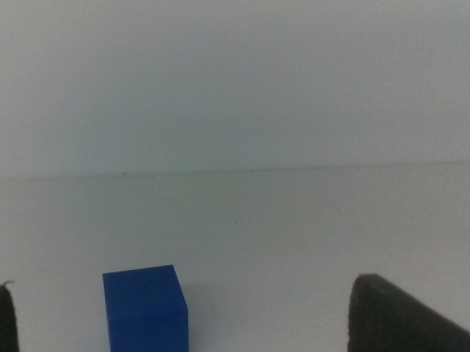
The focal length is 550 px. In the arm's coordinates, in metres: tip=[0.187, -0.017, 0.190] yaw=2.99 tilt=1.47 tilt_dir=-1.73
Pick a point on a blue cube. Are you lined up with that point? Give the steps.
Blue cube: at (147, 322)
Where the gripper would land if lowered vertically: below the image
Offset right in the image: about -0.012 m
Offset up in the image: about 0.163 m
Image right, in the arm's axes = (cos(yaw), sin(yaw)) = (cos(2.99), sin(2.99)) = (-0.989, 0.151)
Image up, in the arm's axes = (-sin(yaw), cos(yaw)) = (-0.151, -0.989)
Move = offset right * image right + offset up * image up = -0.012 * (-0.989, 0.151) + 0.163 * (-0.151, -0.989) = (-0.013, -0.163) m
New position = tip + move = (0.187, -0.017) + (-0.013, -0.163) = (0.174, -0.180) m
Length of the move = sqrt((-0.013)^2 + (-0.163)^2) = 0.164 m
Lined up (within 0.02 m)? 0.164 >= 0.02, so no
